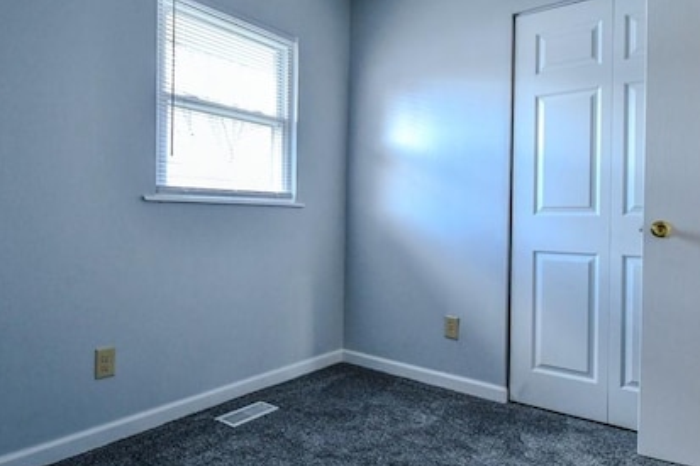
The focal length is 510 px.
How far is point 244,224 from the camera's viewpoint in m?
2.54

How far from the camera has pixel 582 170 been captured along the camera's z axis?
2.34 metres

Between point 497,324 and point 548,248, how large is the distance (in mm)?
462

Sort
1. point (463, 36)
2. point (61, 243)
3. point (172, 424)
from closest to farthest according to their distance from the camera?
point (61, 243) < point (172, 424) < point (463, 36)

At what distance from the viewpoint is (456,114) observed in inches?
107

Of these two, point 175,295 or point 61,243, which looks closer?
point 61,243

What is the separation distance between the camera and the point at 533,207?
8.19 feet

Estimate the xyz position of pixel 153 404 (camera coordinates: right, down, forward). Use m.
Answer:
(-0.83, 0.72, 2.18)

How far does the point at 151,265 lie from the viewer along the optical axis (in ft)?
7.02

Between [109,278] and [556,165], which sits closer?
[109,278]

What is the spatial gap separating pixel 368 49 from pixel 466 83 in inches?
27.8

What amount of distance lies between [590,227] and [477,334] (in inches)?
30.5

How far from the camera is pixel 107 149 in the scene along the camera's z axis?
197 cm

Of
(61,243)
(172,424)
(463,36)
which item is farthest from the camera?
(463,36)

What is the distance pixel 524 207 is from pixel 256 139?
1.39 metres

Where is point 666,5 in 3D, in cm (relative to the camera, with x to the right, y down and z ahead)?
(117, -84, 186)

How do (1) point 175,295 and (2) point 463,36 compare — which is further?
(2) point 463,36

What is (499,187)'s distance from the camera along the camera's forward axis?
8.45 feet

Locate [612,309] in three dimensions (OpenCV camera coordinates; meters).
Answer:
(1.15, 0.33, 2.27)

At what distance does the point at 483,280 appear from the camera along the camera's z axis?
264cm

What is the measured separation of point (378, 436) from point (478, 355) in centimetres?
79

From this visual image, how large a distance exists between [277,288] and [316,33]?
147 centimetres

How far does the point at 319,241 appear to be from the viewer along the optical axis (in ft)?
9.85
